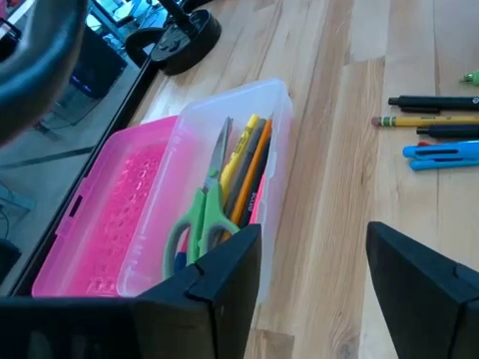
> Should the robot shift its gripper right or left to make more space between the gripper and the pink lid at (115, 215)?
Right
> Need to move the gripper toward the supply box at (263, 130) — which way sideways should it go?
Left
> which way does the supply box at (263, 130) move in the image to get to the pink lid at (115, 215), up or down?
Down
